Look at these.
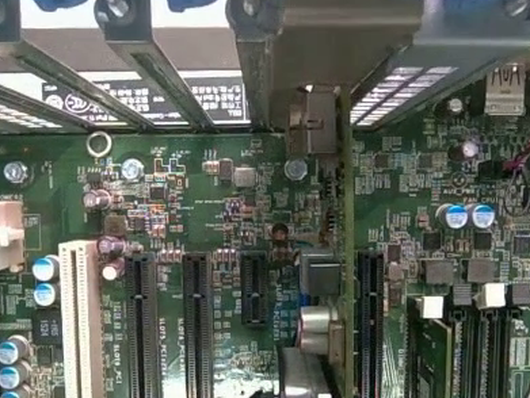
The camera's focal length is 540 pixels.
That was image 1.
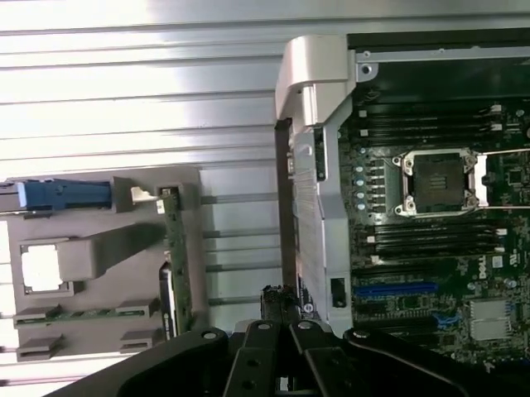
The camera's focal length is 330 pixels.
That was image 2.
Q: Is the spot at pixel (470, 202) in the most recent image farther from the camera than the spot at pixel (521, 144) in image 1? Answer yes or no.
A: yes
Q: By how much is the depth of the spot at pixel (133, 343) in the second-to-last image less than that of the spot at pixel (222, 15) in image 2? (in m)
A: 0.18 meters
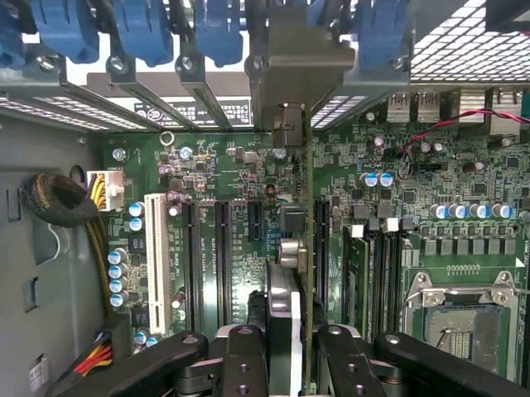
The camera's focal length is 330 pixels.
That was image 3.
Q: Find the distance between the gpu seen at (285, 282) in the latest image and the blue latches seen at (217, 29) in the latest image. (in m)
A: roughly 0.09 meters
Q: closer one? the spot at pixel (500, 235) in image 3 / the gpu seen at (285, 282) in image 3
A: the gpu seen at (285, 282) in image 3
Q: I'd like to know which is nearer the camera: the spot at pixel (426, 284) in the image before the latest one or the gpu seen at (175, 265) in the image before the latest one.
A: the gpu seen at (175, 265) in the image before the latest one
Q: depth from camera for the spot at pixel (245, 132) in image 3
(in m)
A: roughly 0.20 meters
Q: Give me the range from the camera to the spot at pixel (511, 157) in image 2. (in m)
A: roughly 0.37 meters
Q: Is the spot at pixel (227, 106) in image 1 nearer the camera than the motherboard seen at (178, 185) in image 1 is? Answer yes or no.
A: yes
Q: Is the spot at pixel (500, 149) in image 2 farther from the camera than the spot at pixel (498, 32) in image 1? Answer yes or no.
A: yes
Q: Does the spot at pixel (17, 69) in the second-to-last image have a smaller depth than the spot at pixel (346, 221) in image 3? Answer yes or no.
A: no
